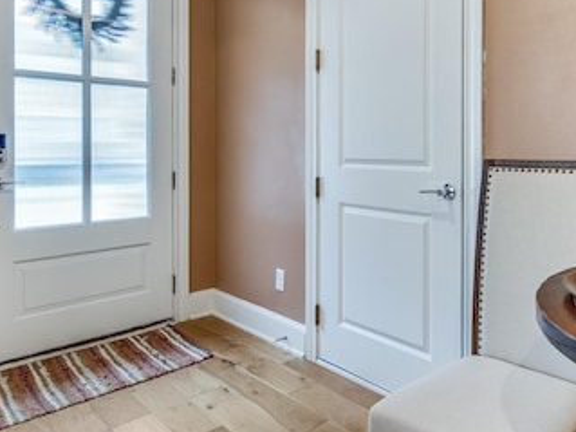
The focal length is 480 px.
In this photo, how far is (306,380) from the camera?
236cm

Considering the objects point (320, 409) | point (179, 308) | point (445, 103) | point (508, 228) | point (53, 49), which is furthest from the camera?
point (179, 308)

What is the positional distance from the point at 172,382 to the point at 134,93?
1.58 metres

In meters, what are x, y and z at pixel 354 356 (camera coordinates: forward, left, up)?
(2.30, -0.33, -0.64)

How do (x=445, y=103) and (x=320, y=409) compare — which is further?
(x=320, y=409)

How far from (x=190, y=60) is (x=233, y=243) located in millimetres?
1167

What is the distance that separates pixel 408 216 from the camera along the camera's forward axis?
1956mm

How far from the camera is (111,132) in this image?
9.61 ft

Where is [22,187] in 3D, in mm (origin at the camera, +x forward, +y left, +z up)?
(2749, 1248, 172)

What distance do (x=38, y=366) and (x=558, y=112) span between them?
269cm

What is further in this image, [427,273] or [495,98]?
[427,273]

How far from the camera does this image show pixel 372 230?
2136mm

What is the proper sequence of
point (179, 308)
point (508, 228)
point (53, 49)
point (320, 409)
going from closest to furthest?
point (508, 228)
point (320, 409)
point (53, 49)
point (179, 308)

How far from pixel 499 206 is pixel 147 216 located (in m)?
2.23

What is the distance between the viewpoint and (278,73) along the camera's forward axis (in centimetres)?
264

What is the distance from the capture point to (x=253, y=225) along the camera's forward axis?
2.98 m

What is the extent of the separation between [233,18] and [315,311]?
5.95 ft

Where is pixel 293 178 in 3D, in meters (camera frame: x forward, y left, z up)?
(2.62, -0.05, 0.21)

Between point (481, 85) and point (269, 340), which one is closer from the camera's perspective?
point (481, 85)

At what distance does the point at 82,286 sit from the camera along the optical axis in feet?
9.81

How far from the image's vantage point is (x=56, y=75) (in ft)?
8.99

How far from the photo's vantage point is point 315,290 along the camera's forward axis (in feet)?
8.20

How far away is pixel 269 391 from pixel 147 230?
1.30 m
